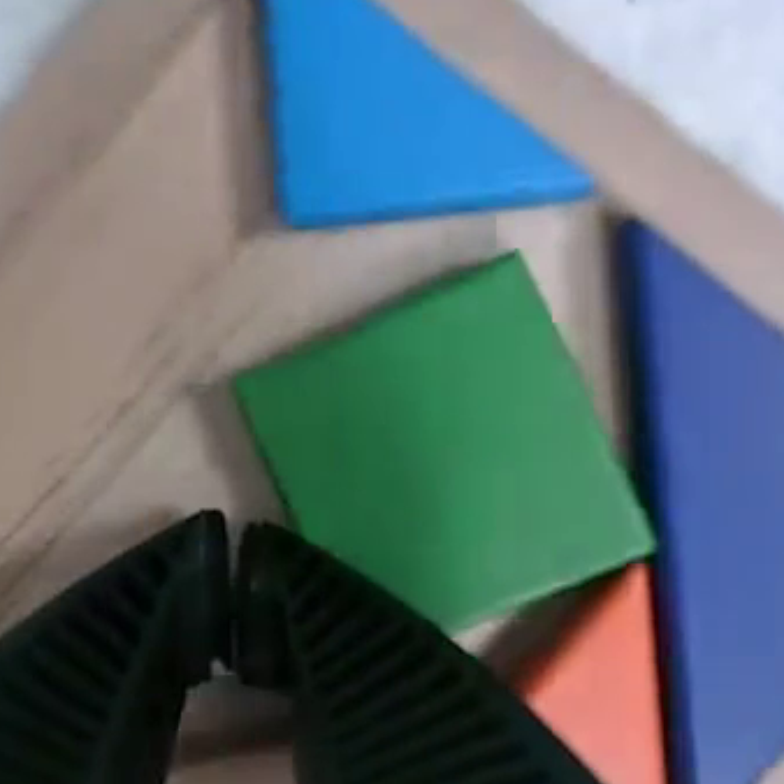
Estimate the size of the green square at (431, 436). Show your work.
Physical span ≈ 3.8 cm
Endpoints: (376, 314), (509, 607)
Span in pixels = √((509 − 376)² + (607 − 314)²) = 322 px
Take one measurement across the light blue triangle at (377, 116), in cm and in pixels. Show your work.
Physical span ≈ 2.5 cm
Endpoints: (291, 224), (431, 51)
Span in pixels = √((431 − 291)² + (224 − 51)²) = 223 px
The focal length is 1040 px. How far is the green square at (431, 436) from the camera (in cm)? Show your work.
Depth = focal length × physical span ÷ span in pixels = 1040 × 3.8 ÷ 322 = 12.3 cm
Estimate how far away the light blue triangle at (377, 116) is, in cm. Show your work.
Depth = focal length × physical span ÷ span in pixels = 1040 × 2.5 ÷ 223 = 11.7 cm
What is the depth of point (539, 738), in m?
0.091
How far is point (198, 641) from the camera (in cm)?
11.8
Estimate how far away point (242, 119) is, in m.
0.130
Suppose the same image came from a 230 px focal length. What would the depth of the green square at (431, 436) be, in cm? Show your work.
Depth = focal length × physical span ÷ span in pixels = 230 × 3.8 ÷ 322 = 2.7 cm
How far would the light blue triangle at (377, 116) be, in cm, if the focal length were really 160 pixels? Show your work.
Depth = focal length × physical span ÷ span in pixels = 160 × 2.5 ÷ 223 = 1.8 cm
